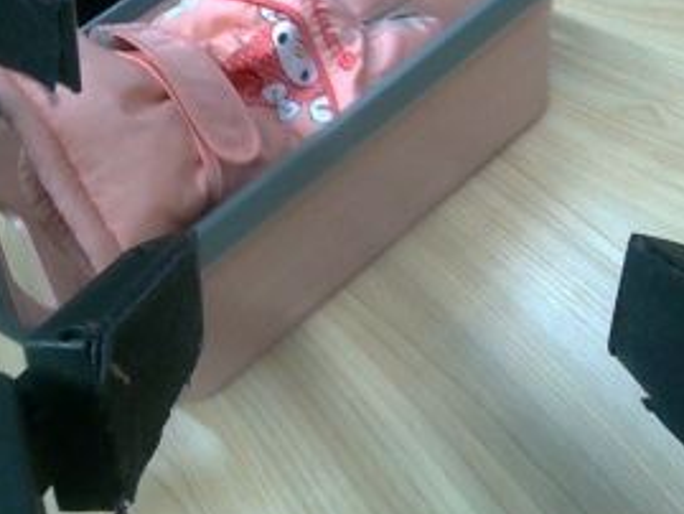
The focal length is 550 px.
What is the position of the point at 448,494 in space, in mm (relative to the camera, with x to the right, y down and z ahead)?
(37, 83, 193)

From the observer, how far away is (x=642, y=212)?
228mm

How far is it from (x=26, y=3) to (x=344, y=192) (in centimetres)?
13.1

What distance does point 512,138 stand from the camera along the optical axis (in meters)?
0.267

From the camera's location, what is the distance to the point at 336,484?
0.683 feet

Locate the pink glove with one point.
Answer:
[194,90]

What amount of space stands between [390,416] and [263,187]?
101mm

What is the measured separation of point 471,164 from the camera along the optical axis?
0.258 metres

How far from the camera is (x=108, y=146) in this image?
18.5 centimetres

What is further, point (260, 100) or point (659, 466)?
point (260, 100)

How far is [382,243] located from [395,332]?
0.042 meters

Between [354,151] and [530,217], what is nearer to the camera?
[354,151]

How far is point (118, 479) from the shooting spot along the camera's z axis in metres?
0.067

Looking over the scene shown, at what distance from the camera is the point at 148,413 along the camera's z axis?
0.248ft

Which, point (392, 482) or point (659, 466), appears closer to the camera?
point (659, 466)

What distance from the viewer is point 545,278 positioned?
0.741 feet

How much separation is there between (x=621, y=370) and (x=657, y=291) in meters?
0.132

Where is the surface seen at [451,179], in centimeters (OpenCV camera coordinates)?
(5.1, -3.6, 25.5)
